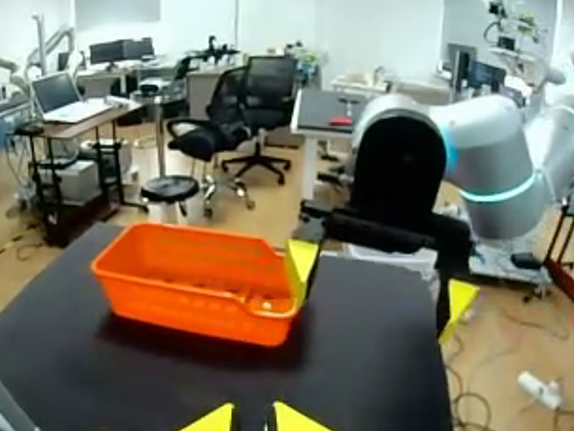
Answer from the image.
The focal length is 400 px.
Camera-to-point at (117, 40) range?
approx. 509 centimetres
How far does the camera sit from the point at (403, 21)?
approx. 447 centimetres
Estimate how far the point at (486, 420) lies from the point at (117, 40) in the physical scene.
approx. 603 centimetres
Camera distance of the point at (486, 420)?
approx. 123 centimetres
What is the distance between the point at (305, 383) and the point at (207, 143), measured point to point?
approx. 182 centimetres
